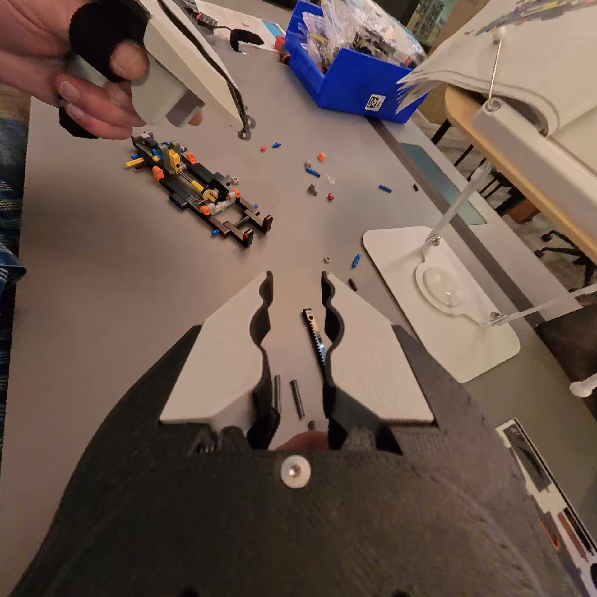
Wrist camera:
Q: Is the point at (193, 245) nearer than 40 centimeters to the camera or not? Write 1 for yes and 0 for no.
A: 1
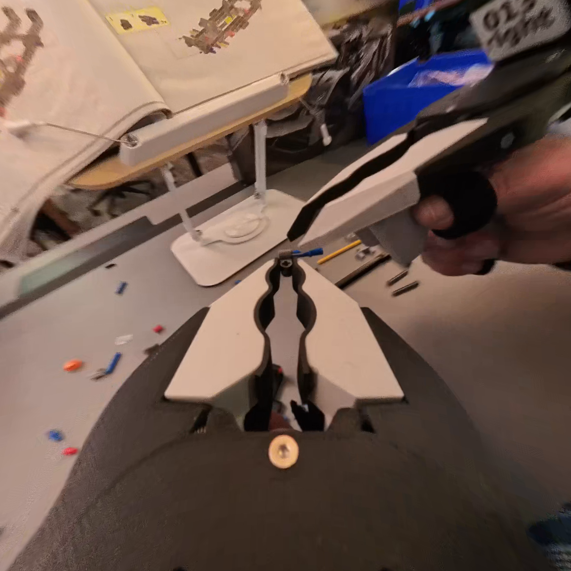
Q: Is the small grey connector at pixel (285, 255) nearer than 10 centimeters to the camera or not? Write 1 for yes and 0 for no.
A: 0
